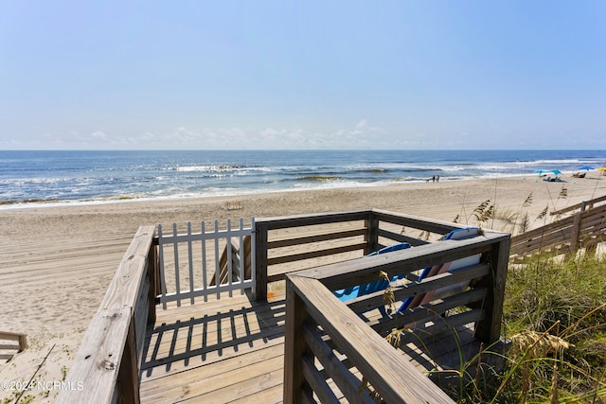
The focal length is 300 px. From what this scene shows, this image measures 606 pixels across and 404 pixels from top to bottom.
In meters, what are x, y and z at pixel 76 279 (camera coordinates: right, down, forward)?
(-5.30, 1.82, 6.98)

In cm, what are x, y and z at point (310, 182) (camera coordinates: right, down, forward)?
(72, -201, 3016)

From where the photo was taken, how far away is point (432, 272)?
1907 millimetres

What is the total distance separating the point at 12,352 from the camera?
423 centimetres

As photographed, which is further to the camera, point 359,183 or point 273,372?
point 359,183

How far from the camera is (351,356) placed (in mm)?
993

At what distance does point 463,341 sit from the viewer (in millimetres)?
2346

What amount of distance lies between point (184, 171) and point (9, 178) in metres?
17.7

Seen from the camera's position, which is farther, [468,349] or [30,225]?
[30,225]

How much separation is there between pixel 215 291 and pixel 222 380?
1360 mm

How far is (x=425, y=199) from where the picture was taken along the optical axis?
17484mm

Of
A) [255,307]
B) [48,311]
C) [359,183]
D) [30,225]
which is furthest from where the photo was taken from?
[359,183]

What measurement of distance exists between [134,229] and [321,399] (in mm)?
11686

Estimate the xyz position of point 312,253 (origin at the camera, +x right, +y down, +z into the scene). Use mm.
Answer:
(121, 620, 3617)

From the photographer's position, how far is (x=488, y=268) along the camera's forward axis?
6.98 ft

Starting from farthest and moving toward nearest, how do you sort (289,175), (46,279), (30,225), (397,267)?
1. (289,175)
2. (30,225)
3. (46,279)
4. (397,267)

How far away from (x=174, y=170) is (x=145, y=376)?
43.9 metres

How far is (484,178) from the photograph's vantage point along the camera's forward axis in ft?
102

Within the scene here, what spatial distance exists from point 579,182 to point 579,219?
88.8 feet

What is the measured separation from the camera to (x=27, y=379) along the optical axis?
3492 mm

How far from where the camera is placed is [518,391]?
174 cm

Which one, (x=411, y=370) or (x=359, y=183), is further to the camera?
(x=359, y=183)

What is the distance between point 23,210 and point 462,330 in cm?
2064
